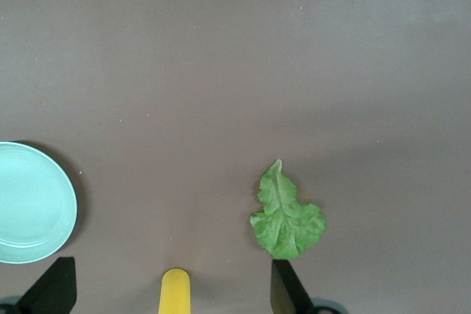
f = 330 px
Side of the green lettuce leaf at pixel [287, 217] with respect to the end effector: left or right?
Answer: Right, as far as I can tell.
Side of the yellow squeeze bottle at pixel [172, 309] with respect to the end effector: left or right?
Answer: Left, as far as I can tell.
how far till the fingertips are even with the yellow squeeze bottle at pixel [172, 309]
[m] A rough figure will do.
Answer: Roughly 0.28 m.
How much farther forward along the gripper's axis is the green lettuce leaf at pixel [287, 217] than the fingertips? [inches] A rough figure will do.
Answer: About 15 in along the axis.
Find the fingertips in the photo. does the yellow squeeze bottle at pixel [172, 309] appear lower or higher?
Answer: The yellow squeeze bottle at pixel [172, 309] is lower in the photo.
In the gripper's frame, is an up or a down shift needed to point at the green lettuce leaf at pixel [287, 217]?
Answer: The gripper should go down.
